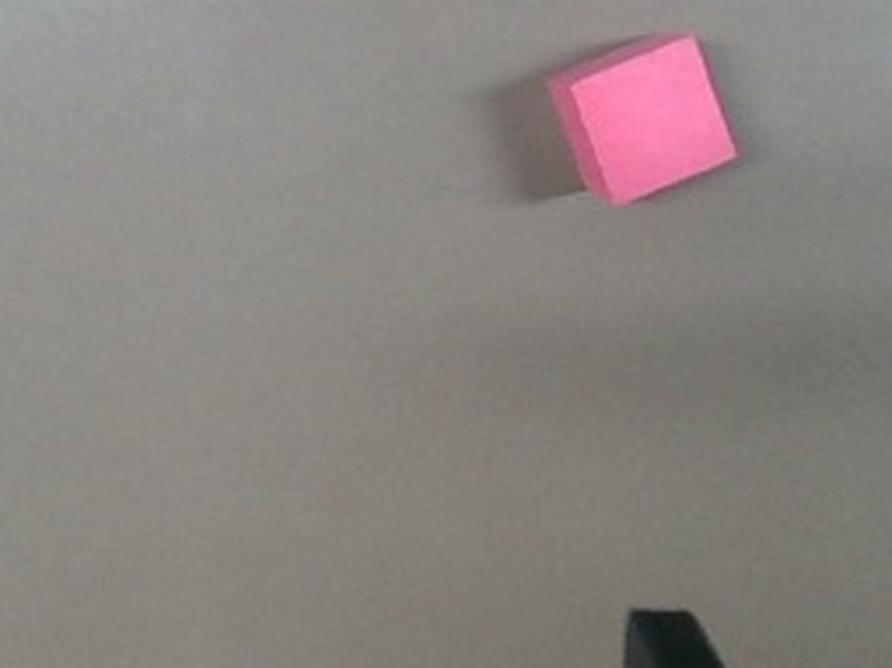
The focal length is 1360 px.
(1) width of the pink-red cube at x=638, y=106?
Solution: 66 mm or so.
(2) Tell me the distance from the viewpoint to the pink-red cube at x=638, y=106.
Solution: Close to 603 mm.
